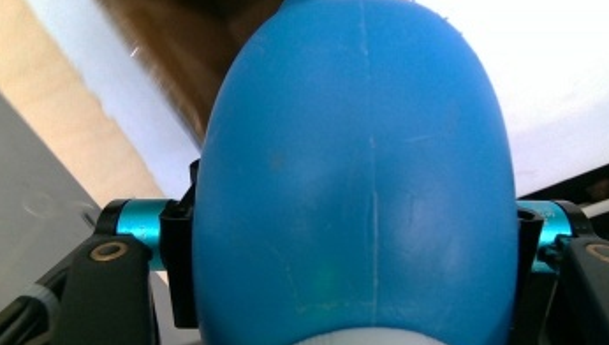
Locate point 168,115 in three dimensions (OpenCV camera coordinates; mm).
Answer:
(-116, -49, 324)

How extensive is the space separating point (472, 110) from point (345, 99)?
0.079 feet

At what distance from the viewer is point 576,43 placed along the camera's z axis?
29.7 centimetres

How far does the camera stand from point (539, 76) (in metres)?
0.309

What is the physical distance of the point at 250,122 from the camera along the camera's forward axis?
71mm

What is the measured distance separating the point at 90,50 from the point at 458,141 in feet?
1.040

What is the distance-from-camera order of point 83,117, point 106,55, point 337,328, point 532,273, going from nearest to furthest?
1. point 337,328
2. point 532,273
3. point 106,55
4. point 83,117

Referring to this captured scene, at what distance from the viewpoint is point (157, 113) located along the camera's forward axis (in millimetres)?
324

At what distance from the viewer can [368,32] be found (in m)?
0.074

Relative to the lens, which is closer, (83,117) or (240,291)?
(240,291)

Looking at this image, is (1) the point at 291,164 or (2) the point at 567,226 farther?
(2) the point at 567,226

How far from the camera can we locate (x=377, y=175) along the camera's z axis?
0.064 m

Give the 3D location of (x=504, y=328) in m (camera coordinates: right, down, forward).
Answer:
(0.036, 0.028, 0.069)

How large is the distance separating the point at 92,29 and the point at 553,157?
1.315ft

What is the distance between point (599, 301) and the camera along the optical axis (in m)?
0.061

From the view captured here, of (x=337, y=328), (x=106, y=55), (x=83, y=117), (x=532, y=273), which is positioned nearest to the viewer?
(x=337, y=328)

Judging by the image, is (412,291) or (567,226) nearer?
(412,291)

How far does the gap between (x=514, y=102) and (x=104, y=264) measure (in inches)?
13.17

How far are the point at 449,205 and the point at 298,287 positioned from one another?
2.9 cm

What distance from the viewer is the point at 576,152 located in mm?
339

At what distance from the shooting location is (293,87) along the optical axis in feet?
0.230

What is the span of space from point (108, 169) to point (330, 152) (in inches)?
13.43

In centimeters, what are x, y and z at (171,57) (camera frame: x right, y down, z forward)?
(-5.5, -4.8, 15.8)
